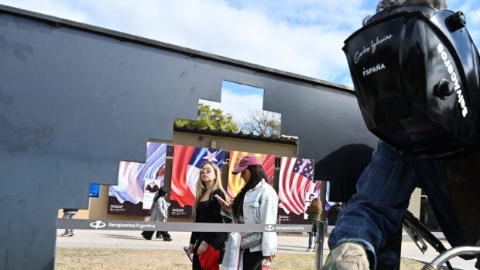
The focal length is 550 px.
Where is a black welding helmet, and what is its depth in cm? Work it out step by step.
Location: (420, 81)
Edges: (377, 13), (465, 156)
Span in the image = sqrt((465 - 377)**2 + (156 - 13)**2) = 168 px
Physical span ~ 32.3 cm
Depth = focal length * physical span / span in the image = 550 * 32.3 / 168 = 105.7 cm
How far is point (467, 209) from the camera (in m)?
1.289
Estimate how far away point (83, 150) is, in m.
1.182
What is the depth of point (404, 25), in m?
1.012
